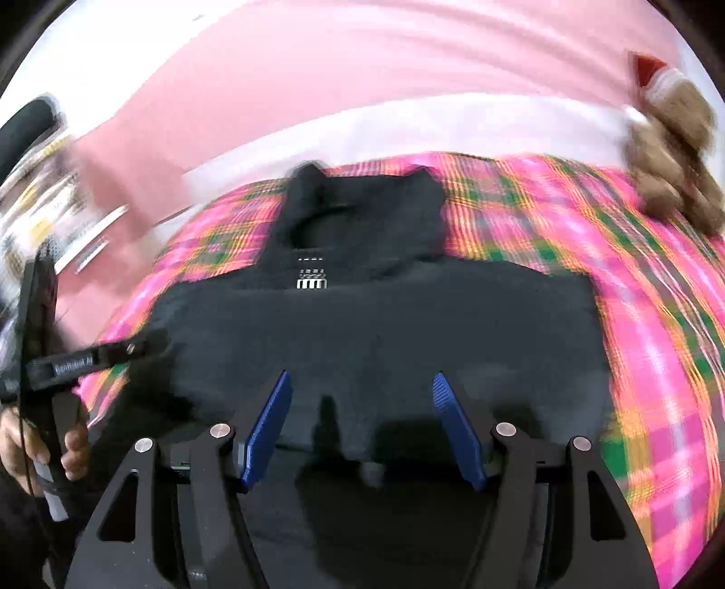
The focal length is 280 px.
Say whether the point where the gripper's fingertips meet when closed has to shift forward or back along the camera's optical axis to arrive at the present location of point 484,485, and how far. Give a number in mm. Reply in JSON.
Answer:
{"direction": "back", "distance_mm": 71}

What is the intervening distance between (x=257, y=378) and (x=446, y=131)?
66.9cm

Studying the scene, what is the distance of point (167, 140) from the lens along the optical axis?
684mm

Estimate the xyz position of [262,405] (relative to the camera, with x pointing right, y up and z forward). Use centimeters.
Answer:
(-3.3, -3.3, 8.4)

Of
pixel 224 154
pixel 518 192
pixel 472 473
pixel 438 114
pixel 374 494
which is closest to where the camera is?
pixel 472 473

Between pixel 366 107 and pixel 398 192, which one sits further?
pixel 366 107

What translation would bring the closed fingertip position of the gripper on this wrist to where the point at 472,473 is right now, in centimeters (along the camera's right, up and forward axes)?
(3.1, -1.1, -6.5)

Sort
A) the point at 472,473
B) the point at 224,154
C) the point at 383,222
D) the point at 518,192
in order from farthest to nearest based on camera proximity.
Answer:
the point at 224,154 > the point at 518,192 > the point at 383,222 > the point at 472,473

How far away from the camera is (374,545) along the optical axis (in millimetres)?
115

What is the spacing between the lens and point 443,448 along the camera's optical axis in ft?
0.482

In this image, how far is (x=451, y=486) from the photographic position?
0.446 feet

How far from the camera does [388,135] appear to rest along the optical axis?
1.992ft

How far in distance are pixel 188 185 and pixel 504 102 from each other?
3.399 ft

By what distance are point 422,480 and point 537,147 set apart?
2.448 feet

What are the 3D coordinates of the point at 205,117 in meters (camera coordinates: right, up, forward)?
(-0.484, 0.583, 0.622)

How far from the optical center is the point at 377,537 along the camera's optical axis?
11.9 centimetres

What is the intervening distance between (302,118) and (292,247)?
1.685 feet

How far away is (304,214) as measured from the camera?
0.351 meters

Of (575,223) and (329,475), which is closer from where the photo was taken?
(329,475)

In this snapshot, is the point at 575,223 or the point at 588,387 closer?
the point at 588,387

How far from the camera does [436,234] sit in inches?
11.24

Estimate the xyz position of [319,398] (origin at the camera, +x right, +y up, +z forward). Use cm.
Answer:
(-2.8, -6.4, 18.2)

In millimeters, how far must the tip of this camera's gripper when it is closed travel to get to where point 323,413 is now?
64

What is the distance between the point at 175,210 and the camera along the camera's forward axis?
0.906 metres

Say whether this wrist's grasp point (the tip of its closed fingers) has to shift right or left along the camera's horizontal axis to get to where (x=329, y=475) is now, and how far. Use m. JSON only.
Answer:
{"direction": "left", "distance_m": 0.021}

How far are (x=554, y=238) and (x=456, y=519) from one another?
1.258ft
